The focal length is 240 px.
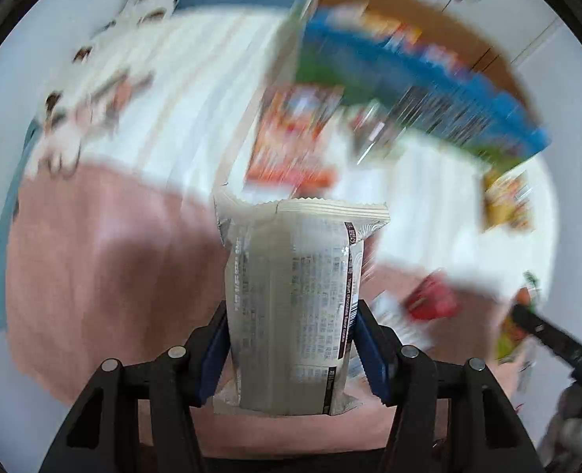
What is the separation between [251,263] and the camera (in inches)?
3.43

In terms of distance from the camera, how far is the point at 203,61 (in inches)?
8.99

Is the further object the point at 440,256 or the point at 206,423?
the point at 440,256

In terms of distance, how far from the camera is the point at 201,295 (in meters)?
0.19

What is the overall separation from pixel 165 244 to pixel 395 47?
0.25m

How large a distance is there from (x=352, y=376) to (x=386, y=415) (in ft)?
0.22

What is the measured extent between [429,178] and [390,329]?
219 mm

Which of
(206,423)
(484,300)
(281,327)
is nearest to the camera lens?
(281,327)

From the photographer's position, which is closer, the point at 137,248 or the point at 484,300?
the point at 137,248

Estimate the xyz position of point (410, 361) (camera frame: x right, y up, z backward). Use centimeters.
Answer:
(4.0, -4.2, -6.7)

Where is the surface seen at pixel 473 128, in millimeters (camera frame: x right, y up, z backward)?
(199, 119, -189)

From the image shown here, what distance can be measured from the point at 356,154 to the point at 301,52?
4.61 inches

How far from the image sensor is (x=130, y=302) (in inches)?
6.67

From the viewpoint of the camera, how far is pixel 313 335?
83mm

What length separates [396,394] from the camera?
2.33 inches

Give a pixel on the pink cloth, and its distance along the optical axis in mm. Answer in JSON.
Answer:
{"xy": [104, 273], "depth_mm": 164}

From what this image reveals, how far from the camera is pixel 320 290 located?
84 mm

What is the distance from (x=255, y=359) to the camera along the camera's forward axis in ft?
0.28

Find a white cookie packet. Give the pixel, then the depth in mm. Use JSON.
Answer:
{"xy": [294, 300], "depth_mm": 84}
